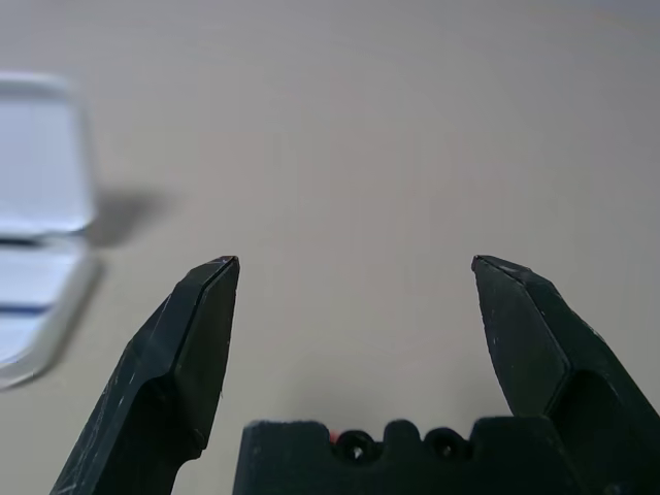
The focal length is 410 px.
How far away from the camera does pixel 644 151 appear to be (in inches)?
15.61

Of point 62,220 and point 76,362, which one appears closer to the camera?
point 76,362

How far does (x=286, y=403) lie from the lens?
0.190 metres

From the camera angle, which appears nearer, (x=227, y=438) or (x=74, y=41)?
(x=227, y=438)

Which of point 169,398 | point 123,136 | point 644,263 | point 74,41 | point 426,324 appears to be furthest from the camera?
point 74,41

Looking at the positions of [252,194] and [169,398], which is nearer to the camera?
[169,398]

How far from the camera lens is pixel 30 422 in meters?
0.178

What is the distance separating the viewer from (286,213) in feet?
0.950

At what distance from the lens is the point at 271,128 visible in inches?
14.77

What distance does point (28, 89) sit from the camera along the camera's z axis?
22.1cm

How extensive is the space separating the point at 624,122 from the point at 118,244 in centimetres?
51.7

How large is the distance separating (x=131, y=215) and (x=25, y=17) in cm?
49.1

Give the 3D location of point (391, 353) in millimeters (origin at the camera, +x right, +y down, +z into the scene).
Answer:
(36, 56, 214)

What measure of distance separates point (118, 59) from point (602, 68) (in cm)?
63.2

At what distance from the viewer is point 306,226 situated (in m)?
0.282

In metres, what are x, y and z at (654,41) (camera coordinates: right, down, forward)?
(0.537, -0.333, 0.648)

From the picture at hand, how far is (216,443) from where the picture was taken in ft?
0.577

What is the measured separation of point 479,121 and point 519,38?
310 mm

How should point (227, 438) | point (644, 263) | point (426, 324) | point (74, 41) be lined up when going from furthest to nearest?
point (74, 41) → point (644, 263) → point (426, 324) → point (227, 438)

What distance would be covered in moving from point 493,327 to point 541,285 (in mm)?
20

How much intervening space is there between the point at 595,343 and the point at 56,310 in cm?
24.0

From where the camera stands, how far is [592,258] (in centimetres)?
28.0

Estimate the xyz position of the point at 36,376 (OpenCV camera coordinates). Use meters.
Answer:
(-0.138, 0.063, 0.193)
